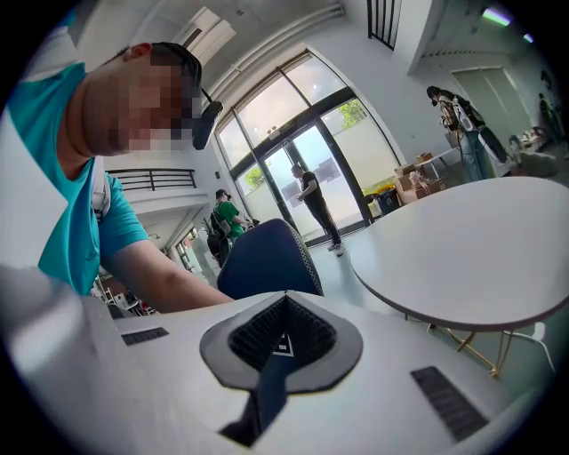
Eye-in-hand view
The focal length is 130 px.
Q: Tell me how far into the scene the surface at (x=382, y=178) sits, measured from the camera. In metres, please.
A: 2.05 meters
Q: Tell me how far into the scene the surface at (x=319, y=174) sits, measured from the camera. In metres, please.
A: 2.49 meters
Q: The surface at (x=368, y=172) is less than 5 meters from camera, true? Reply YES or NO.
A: YES
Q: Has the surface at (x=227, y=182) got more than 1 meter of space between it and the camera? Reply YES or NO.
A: YES
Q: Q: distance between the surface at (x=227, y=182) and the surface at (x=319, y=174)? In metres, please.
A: 2.17 meters
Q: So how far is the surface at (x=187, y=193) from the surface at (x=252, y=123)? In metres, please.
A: 2.37 meters
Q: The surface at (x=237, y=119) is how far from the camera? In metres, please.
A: 2.84 meters
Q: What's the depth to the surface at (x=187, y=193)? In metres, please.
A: 2.88 meters
